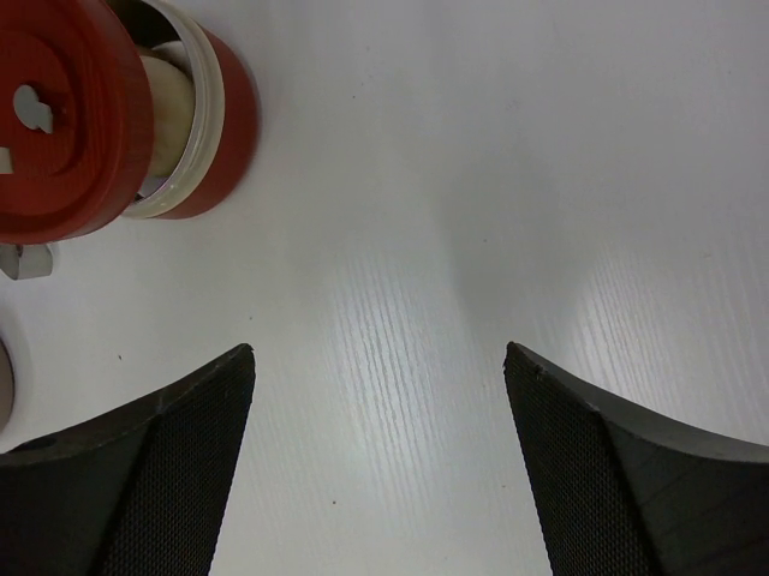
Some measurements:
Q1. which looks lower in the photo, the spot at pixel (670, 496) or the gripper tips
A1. The spot at pixel (670, 496).

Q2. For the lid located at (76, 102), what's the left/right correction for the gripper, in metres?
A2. 0.11 metres to the left.

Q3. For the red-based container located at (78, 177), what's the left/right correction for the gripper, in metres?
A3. 0.12 metres to the left.

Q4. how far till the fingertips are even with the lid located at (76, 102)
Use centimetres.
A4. Approx. 9 centimetres.

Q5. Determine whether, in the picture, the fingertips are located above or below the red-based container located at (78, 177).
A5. Below.

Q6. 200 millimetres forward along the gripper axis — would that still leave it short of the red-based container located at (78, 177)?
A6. No.

